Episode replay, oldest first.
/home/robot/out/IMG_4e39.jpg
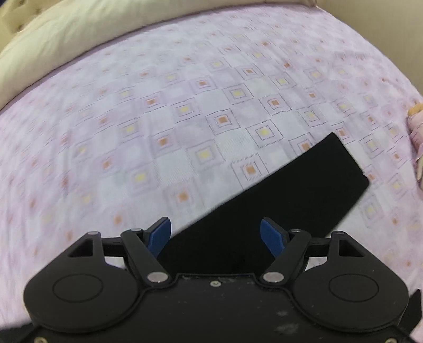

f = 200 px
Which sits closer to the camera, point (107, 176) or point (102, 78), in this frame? Point (107, 176)
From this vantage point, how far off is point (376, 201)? Around 18.0 centimeters
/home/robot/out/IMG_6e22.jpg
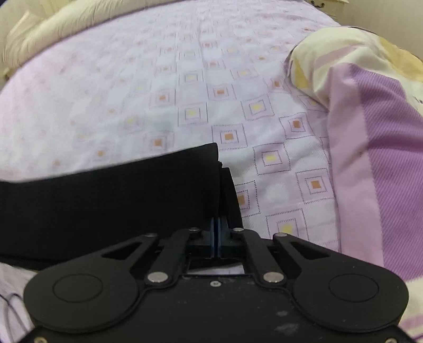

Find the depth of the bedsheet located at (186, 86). Around 26.5 centimeters
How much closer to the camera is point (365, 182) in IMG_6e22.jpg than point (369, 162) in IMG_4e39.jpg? 4.9 centimeters
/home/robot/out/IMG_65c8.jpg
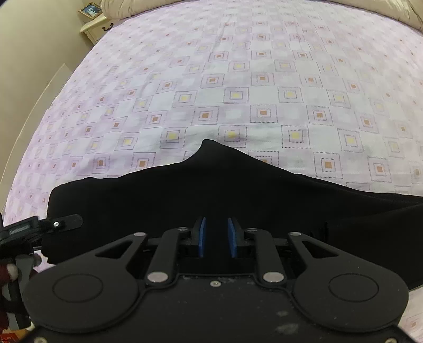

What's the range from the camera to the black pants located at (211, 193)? Around 21.4 centimeters
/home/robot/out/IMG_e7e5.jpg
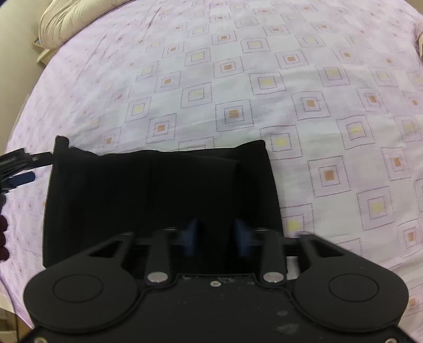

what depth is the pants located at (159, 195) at Around 15.5 centimeters
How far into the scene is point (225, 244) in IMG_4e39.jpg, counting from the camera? Around 16.5 centimeters
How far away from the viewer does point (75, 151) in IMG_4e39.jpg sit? Around 18.5 centimeters
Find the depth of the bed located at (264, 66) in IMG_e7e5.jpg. Around 20.8 centimeters
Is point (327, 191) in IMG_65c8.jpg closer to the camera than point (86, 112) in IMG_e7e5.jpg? Yes
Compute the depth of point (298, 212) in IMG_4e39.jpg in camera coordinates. Around 17.8 centimeters
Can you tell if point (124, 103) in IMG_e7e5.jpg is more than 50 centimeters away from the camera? No
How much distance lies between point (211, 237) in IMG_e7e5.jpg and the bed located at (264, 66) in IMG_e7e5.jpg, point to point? Around 19.8 centimeters
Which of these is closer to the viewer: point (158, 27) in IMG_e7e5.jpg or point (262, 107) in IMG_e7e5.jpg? Point (262, 107) in IMG_e7e5.jpg
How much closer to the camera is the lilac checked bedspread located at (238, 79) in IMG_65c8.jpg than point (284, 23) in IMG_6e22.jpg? 8.7 centimeters
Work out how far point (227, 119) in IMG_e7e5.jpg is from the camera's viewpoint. Around 19.8 centimeters
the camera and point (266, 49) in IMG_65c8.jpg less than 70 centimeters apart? Yes
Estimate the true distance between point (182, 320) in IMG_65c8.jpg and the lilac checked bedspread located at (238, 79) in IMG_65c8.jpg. Around 32.0 centimeters
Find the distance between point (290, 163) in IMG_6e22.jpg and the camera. Around 19.5 centimeters
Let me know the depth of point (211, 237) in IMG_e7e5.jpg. Around 13.5 centimeters
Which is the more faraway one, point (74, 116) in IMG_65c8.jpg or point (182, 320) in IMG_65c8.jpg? Point (74, 116) in IMG_65c8.jpg
